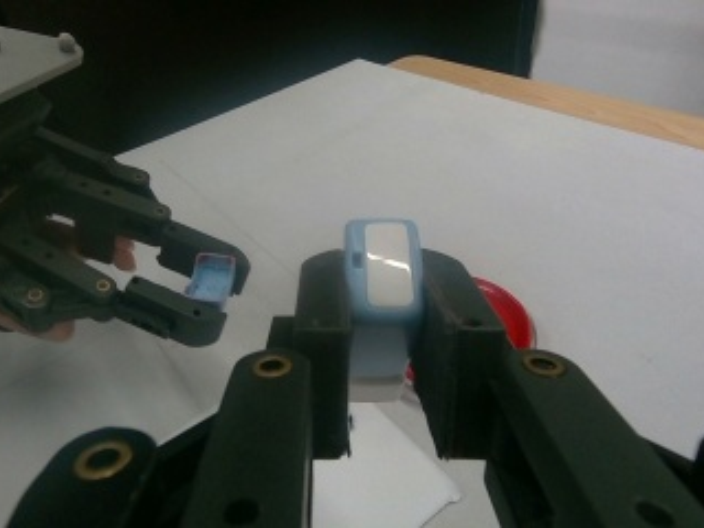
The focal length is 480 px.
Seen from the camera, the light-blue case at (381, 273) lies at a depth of 80 mm.
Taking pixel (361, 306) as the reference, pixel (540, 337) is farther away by 172 mm.
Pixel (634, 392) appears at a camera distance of 222 mm.
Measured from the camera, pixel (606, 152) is 379 mm away.
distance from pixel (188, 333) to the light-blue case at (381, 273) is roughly 125 mm
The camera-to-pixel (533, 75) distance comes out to 1684 mm.
